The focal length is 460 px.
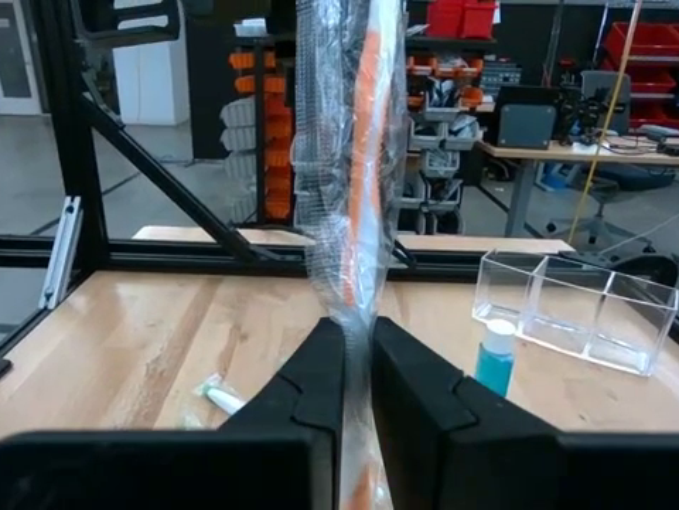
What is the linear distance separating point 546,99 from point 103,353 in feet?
6.984

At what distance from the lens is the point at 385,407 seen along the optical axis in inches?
3.36

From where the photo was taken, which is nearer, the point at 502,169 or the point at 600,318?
the point at 600,318

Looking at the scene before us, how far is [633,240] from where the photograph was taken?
3.093 m

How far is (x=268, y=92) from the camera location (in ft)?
7.822

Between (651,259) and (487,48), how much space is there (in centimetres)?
158.2

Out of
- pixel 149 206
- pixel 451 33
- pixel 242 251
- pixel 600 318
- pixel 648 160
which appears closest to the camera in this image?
pixel 600 318

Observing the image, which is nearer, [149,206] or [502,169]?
[149,206]

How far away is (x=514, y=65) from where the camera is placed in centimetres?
368.7

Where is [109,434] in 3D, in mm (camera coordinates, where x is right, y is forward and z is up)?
(-18, 34, -14)

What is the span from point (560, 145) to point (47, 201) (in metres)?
3.174

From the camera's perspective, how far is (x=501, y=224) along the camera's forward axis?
3148mm

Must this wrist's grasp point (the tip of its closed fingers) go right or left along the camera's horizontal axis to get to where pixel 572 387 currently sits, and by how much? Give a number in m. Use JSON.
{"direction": "right", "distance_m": 0.218}

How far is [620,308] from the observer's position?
0.461 meters

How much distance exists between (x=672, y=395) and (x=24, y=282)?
2.715 m

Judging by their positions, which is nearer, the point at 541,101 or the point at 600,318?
the point at 600,318

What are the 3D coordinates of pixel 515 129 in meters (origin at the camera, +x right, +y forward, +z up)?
(0.781, 2.080, 0.558)

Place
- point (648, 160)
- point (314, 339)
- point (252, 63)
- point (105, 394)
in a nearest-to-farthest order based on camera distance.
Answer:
point (314, 339) < point (105, 394) < point (648, 160) < point (252, 63)

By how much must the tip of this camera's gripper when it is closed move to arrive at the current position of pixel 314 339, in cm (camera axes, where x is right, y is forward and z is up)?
(-0.8, -1.8, 0.2)

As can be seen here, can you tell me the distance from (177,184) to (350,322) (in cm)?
54.0

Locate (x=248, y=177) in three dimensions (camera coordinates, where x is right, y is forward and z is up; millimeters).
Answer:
(-560, 2753, 470)

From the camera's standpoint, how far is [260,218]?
273.9 centimetres

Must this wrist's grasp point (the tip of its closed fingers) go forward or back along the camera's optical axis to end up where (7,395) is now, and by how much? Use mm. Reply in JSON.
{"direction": "forward", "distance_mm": 273}

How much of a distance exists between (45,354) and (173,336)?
12.5 cm

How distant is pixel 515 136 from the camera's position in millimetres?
2089

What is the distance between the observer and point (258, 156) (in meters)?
2.586

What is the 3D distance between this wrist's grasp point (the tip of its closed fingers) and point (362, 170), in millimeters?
40
